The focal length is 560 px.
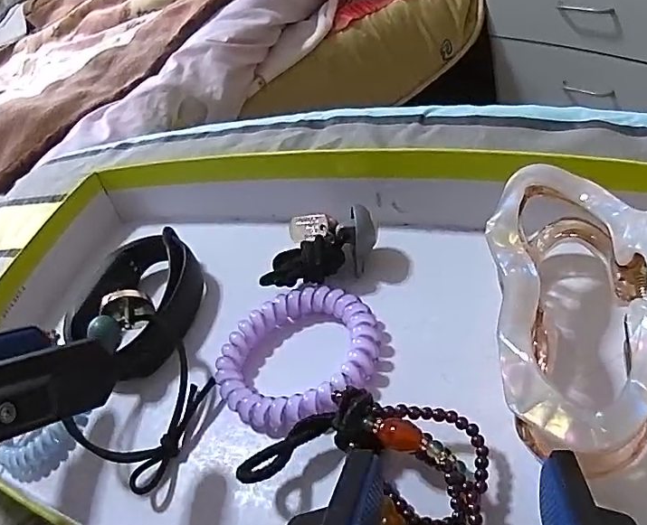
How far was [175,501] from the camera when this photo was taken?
15.5cm

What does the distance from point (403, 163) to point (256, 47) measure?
590mm

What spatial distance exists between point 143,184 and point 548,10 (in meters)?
0.796

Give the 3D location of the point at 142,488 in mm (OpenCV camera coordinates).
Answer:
(-61, 68, 161)

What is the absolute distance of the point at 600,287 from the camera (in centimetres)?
16.3

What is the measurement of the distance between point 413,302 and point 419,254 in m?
0.023

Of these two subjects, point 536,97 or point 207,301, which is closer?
point 207,301

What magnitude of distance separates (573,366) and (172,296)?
139 mm

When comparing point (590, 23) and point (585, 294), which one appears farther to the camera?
point (590, 23)

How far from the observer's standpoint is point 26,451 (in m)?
0.181

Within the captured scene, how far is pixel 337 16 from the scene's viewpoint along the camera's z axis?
31.95 inches

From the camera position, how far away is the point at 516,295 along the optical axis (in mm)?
130

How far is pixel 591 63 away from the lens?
808mm

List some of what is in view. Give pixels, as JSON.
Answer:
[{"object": "purple coil hair tie", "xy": [303, 346]}, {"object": "dark red bead bracelet", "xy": [439, 509]}]

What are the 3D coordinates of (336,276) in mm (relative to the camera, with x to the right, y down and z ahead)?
(5, 5, 203)

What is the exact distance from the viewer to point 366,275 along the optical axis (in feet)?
0.657

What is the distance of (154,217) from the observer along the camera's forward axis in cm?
27.5

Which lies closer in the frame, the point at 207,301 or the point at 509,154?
the point at 509,154
